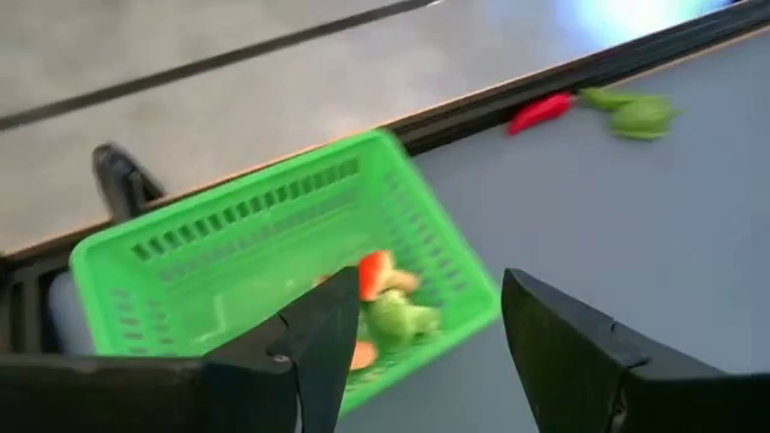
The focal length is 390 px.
In the left-right direction, how far is the green basket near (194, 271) from the fingers? Answer: 11.6 centimetres to the left
the depth at the green basket? Answer: ~21.0 centimetres
Along the gripper's forward direction, how far do the fingertips have left to the mushroom near (380, 277)? Answer: ~8.8 centimetres
Give the lateral move that would center the gripper on the mushroom near (380, 277). Answer: 1.5 centimetres to the left
